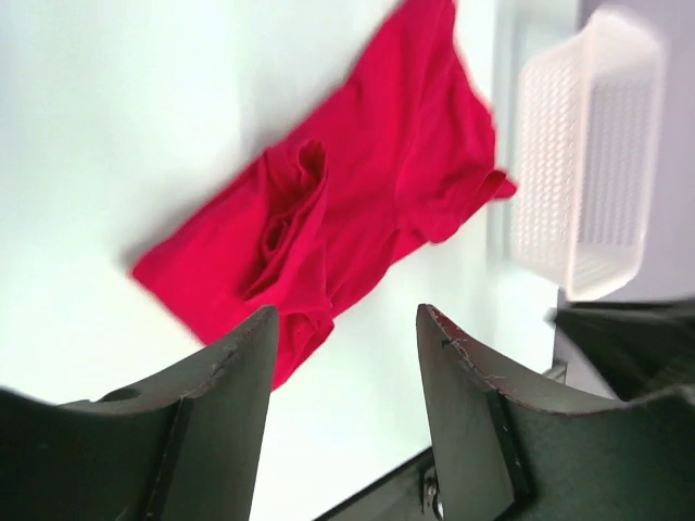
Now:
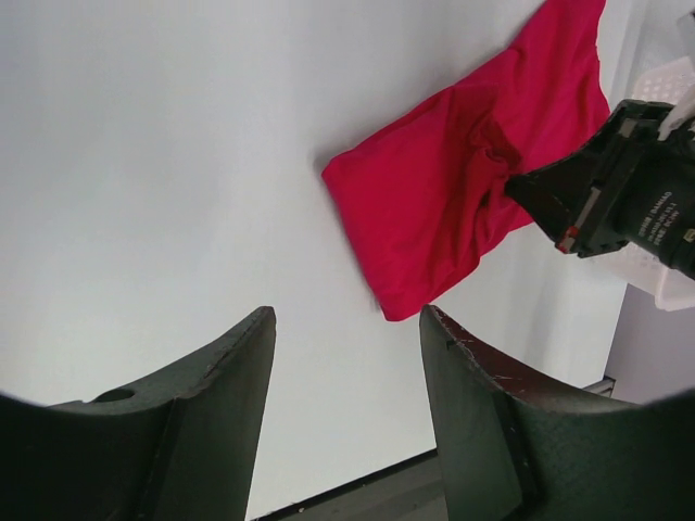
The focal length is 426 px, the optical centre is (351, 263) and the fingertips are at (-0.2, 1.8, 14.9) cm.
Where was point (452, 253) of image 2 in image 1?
[306, 317]
